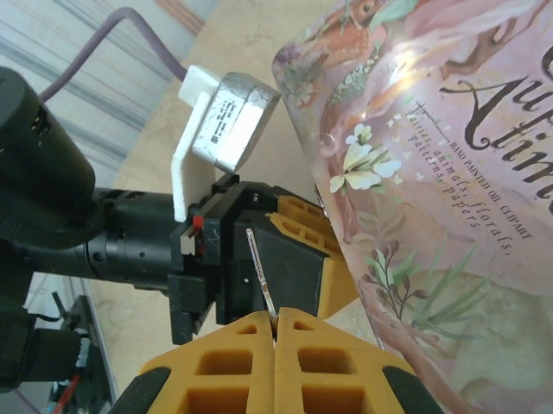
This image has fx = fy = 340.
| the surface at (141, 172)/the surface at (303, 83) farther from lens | the surface at (141, 172) |
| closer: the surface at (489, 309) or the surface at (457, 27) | the surface at (489, 309) |
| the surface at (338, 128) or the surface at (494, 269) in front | the surface at (494, 269) |
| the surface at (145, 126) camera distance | 634 mm |
